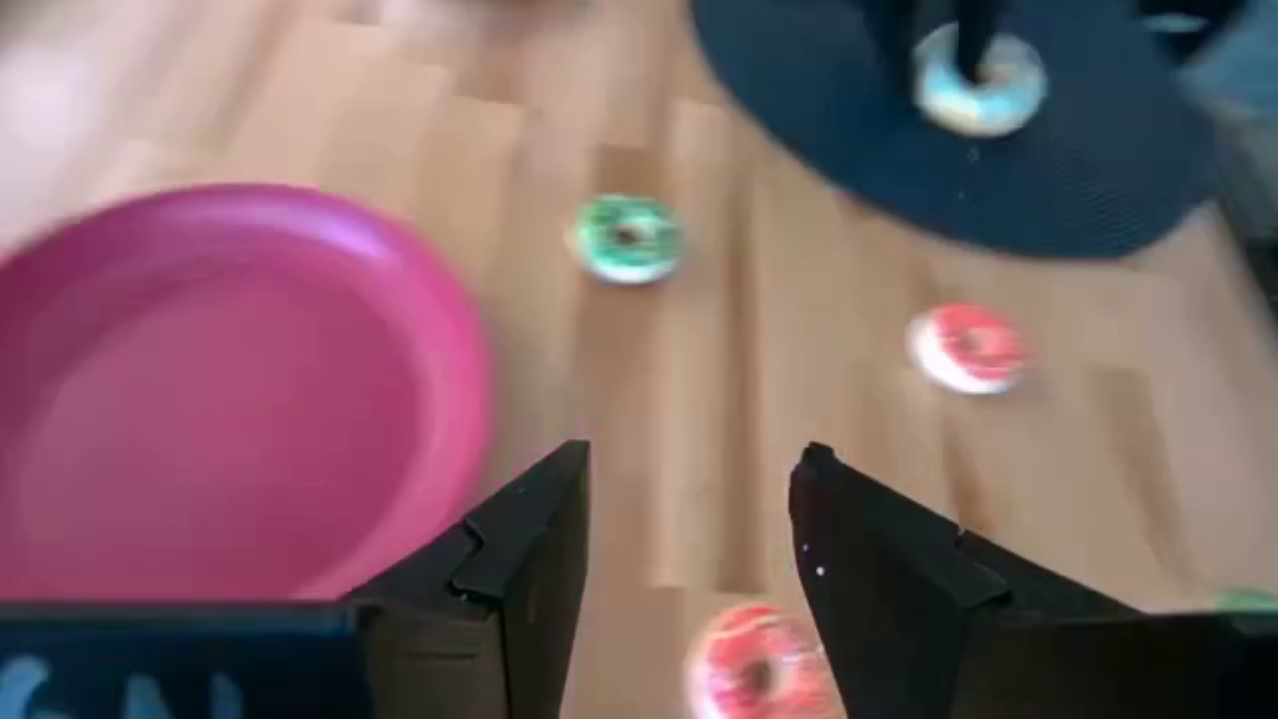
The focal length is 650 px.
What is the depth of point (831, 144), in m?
0.387
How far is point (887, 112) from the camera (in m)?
0.411
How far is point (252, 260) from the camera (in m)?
0.279
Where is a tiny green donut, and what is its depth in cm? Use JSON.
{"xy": [628, 236], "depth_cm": 31.0}
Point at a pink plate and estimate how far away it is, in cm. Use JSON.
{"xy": [246, 350], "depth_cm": 26.2}
